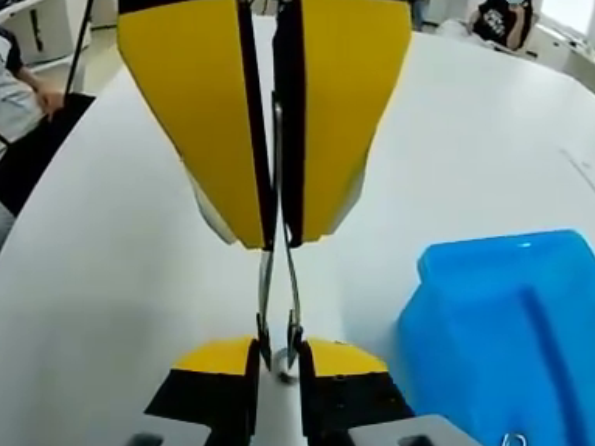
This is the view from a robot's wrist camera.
Q1. how much further is the spot at pixel x=521, y=72 than the spot at pixel x=328, y=375 from the cam
(in metres) No need to be exact.
A1. around 0.46 m

Q2. Would you say the spot at pixel x=535, y=52 is behind the spot at pixel x=372, y=221, depth-wise, from the camera's view?
A2. yes

Q3. What distance is the spot at pixel x=244, y=66 from the camera at in metres? No need to be exact.
A3. around 0.05 m

Q4. What's the camera depth reading for the spot at pixel x=507, y=403 in metres? No need to be exact.
A4. around 0.13 m

Q5. How far apart, point to point, are the spot at pixel x=244, y=66 and the spot at pixel x=507, y=403 in metres? No need to be exact.
A5. around 0.19 m

Q6. is the spot at pixel x=118, y=89 further away than 0.5 m from cam
A6. no

Q7. Distance of the spot at pixel x=535, y=52 relative to the spot at pixel x=328, y=375 in metres? No need to be exact.
A7. around 3.89 m

